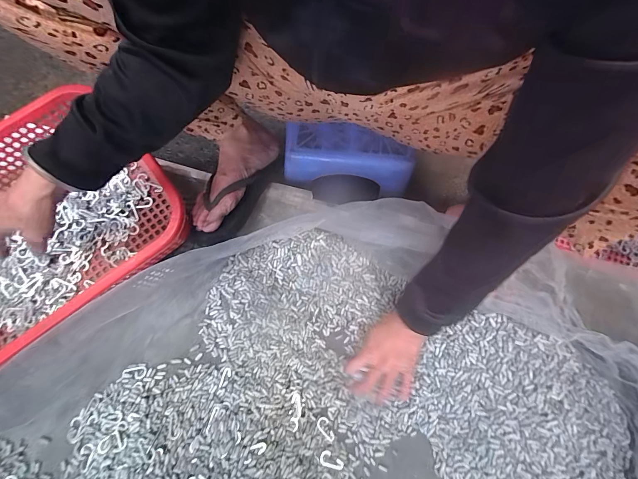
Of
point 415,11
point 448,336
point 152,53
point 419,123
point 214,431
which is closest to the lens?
point 415,11

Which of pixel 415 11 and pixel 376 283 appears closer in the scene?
pixel 415 11

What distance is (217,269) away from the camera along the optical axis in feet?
1.71

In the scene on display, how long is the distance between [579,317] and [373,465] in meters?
0.42

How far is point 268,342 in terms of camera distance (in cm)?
50.1

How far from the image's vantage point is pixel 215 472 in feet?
1.35

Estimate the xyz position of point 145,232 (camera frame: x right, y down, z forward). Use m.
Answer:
(-0.304, -0.013, 0.543)

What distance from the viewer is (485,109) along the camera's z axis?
0.32 meters

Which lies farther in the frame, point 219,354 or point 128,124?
point 219,354

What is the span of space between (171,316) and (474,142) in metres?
0.51

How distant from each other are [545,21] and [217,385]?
54.4 centimetres

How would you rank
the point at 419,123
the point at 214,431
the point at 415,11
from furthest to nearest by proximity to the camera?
the point at 214,431 > the point at 419,123 > the point at 415,11

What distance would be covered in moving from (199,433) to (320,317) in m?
0.24

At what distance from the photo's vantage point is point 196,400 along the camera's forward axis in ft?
1.57

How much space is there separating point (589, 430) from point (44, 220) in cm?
75.8

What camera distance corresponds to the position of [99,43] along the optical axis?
0.31 meters

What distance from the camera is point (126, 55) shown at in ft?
0.95

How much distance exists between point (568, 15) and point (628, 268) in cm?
61.8

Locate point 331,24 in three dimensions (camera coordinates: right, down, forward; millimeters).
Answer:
(9, -161, 232)

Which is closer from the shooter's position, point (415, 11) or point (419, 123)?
point (415, 11)

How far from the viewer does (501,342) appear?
462 mm

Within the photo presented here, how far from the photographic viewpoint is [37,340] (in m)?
0.42

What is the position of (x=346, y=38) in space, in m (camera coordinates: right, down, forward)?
(0.021, -0.153, 0.236)
